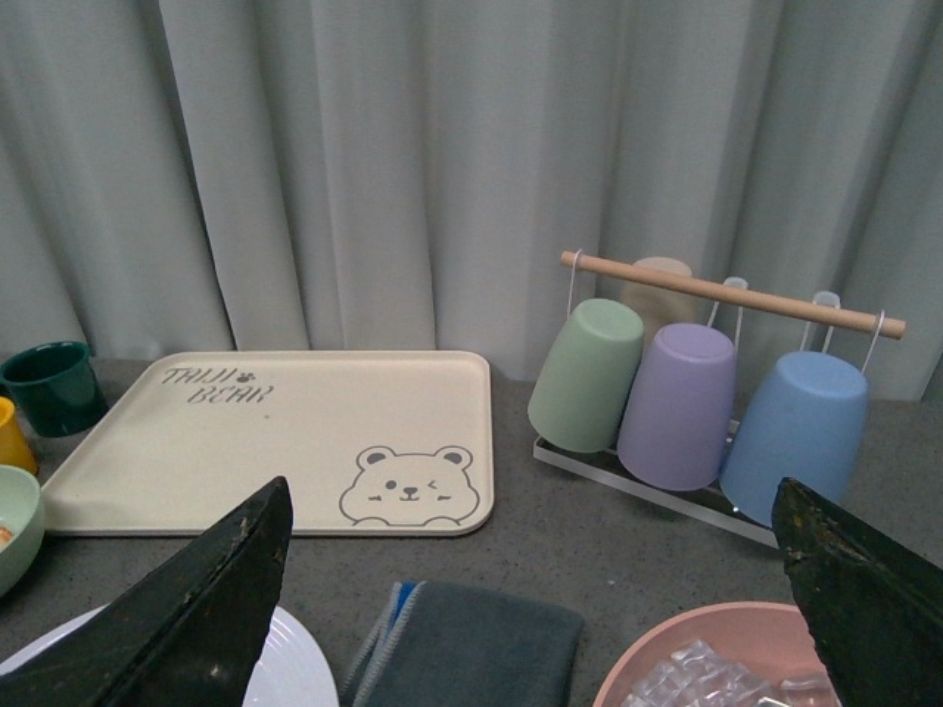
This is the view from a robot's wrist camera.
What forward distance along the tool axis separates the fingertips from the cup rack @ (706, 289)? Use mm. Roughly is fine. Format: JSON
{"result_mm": 374}
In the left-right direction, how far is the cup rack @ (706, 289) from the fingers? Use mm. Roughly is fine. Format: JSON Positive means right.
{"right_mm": 185}
